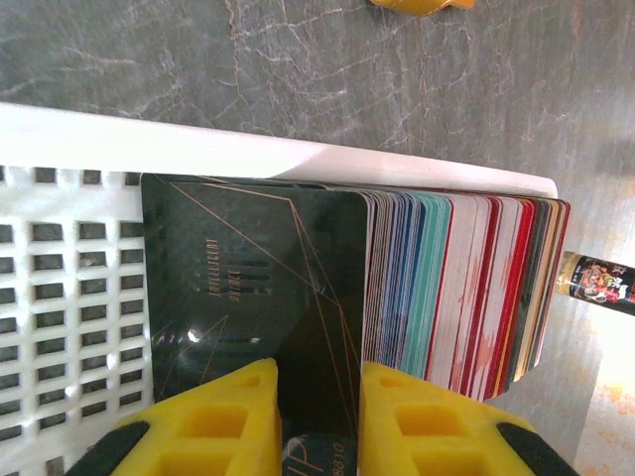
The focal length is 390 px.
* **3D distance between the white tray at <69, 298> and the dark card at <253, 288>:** 49 millimetres
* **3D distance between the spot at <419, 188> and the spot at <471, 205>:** 17 millimetres
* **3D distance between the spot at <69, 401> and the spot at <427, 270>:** 104 millimetres
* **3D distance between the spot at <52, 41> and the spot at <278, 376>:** 92 millimetres
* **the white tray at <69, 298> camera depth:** 98 millimetres
